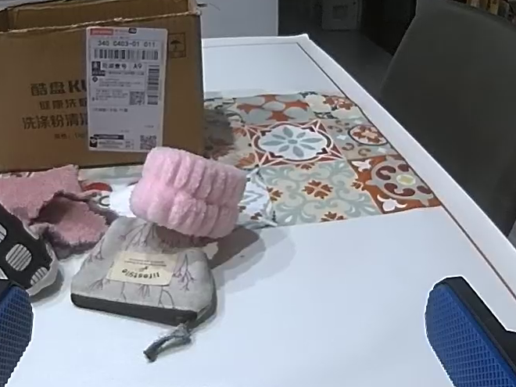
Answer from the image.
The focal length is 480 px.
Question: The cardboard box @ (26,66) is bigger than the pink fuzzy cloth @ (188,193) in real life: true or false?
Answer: true

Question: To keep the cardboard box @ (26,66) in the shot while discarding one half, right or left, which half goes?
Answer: right

